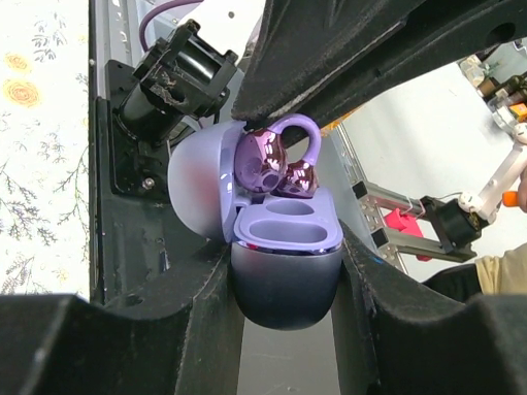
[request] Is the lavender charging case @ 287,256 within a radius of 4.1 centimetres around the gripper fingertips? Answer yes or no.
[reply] No.
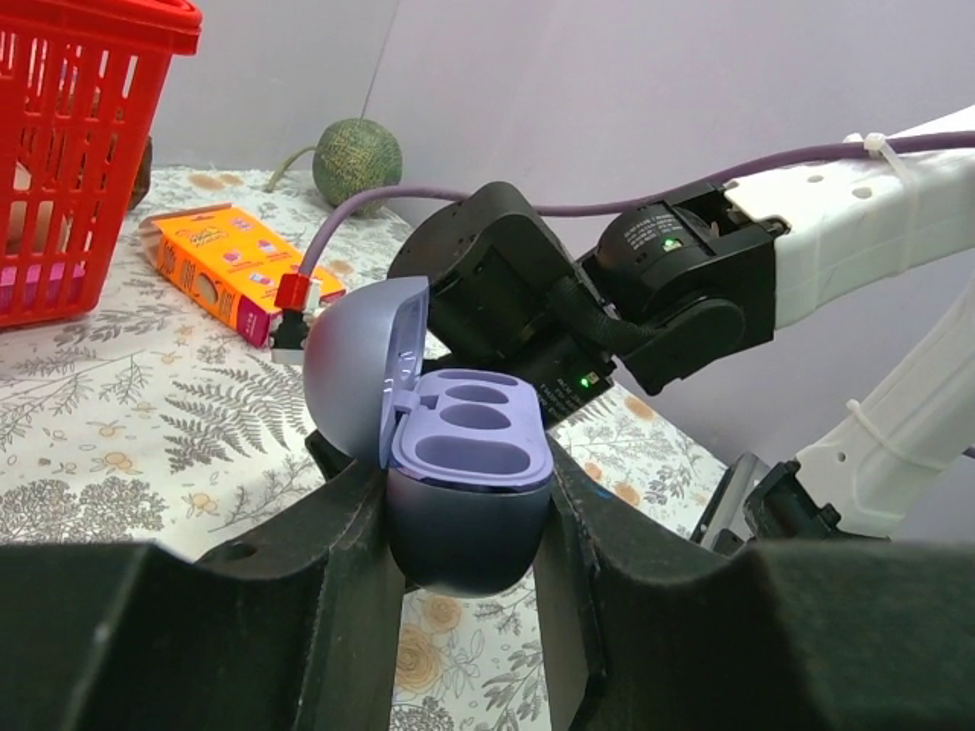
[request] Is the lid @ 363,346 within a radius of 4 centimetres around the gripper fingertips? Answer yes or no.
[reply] No.
